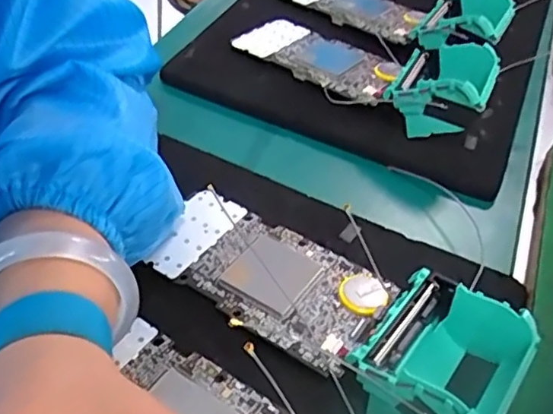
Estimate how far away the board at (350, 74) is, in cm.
42.0
